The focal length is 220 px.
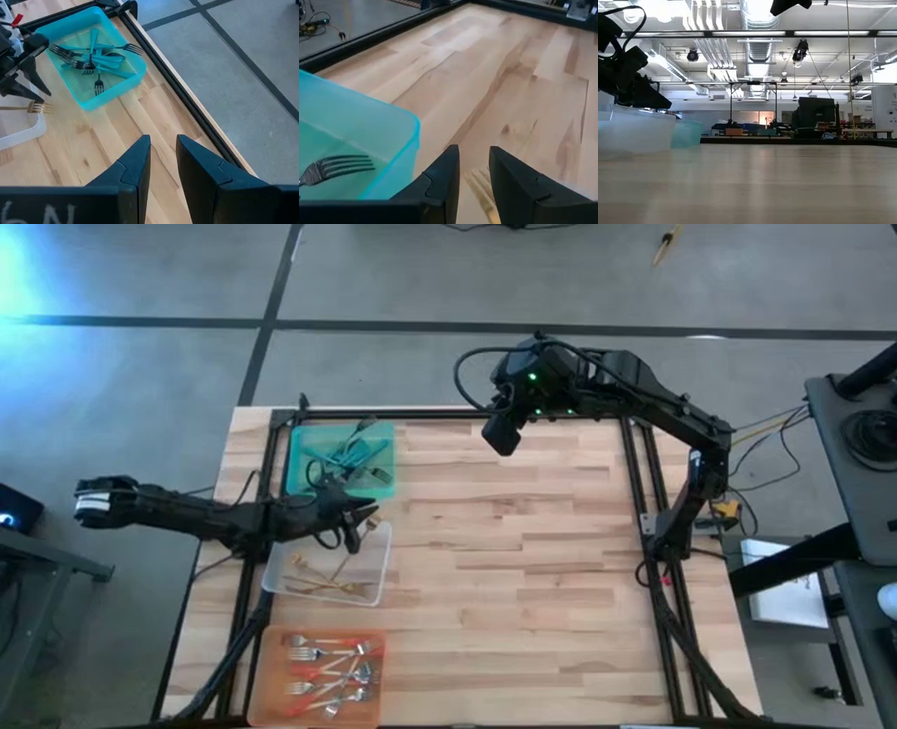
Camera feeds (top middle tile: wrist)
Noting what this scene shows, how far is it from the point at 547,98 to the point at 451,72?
0.492 feet

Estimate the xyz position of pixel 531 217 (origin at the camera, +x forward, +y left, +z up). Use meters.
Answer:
(0.062, -0.024, -0.031)

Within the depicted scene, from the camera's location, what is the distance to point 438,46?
16.72 inches

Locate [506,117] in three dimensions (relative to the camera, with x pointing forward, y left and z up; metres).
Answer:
(0.277, -0.073, -0.007)

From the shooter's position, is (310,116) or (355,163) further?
(310,116)

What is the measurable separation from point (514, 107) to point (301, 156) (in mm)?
248

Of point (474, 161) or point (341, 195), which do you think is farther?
point (474, 161)

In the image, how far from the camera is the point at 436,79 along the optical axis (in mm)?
334

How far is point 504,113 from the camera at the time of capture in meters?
0.284

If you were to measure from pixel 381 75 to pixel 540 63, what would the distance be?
0.913 feet

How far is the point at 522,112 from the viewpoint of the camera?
286mm

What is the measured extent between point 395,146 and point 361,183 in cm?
4.3

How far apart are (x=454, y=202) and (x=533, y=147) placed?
7.16 inches

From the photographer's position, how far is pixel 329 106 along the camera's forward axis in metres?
0.210

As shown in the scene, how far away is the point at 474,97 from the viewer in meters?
0.305

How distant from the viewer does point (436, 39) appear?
447 millimetres

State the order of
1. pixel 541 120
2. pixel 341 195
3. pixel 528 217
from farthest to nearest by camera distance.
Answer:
pixel 541 120
pixel 341 195
pixel 528 217

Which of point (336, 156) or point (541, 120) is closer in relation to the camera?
point (336, 156)

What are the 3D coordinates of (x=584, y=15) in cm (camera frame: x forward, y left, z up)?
(57.9, -36.2, 25.8)

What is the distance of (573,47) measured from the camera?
468 mm

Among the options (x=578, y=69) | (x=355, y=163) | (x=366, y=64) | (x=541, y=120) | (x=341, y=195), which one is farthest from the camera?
(x=578, y=69)

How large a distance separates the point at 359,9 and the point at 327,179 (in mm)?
3424

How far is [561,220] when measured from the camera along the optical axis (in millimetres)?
48
